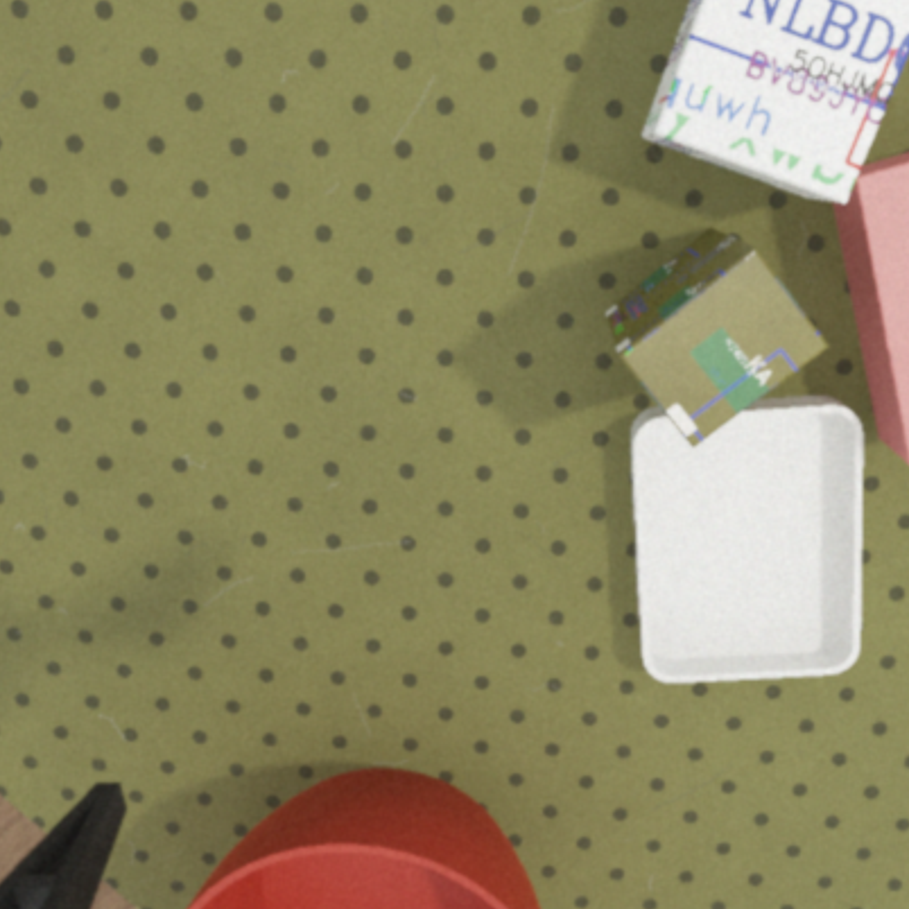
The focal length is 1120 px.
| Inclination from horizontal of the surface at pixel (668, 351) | 0 deg |
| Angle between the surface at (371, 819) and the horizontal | 84 deg |
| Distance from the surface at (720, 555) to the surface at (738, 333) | 12cm |
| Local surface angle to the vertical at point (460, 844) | 7 deg |
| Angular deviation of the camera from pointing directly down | 15 deg |
